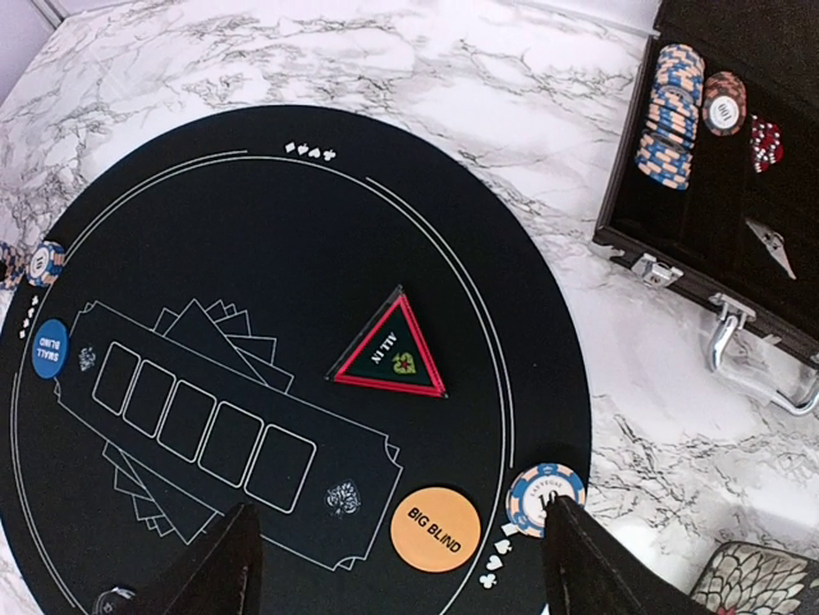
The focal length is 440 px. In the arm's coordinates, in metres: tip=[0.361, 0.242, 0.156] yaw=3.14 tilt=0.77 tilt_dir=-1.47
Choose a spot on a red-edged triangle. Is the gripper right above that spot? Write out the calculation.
Red-edged triangle: at (388, 358)
Going straight down, the gripper lands at: (428, 478)
Error right in the image ≈ -0.020 m
Error up in the image ≈ 0.068 m
Image right, in the arm's axes = (cos(yaw), sin(yaw)) = (cos(3.14), sin(3.14)) = (-1.000, 0.002)
Image up, in the arm's axes = (-sin(yaw), cos(yaw)) = (-0.002, -1.000)
Move = error right * image right + error up * image up = -0.020 * (-1.000, 0.002) + 0.068 * (-0.002, -1.000) = (0.020, -0.068) m
New position = tip + move = (0.361, 0.242) + (0.020, -0.068) = (0.381, 0.174) m
Distance to move = sqrt(0.020^2 + (-0.068)^2) = 0.071 m
Lined up (within 0.02 m)? 0.071 >= 0.02, so no
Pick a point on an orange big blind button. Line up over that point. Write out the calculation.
Orange big blind button: at (437, 524)
Going straight down, the gripper lands at: (428, 478)
Error right in the image ≈ 0.005 m
Error up in the image ≈ -0.026 m
Image right, in the arm's axes = (cos(yaw), sin(yaw)) = (cos(3.14), sin(3.14)) = (-1.000, 0.002)
Image up, in the arm's axes = (-sin(yaw), cos(yaw)) = (-0.002, -1.000)
Move = error right * image right + error up * image up = 0.005 * (-1.000, 0.002) + (-0.026) * (-0.002, -1.000) = (-0.005, 0.026) m
New position = tip + move = (0.361, 0.242) + (-0.005, 0.026) = (0.356, 0.268) m
Distance to move = sqrt((-0.005)^2 + 0.026^2) = 0.026 m
Already lined up (within 0.02 m)? 0.026 >= 0.02, so no
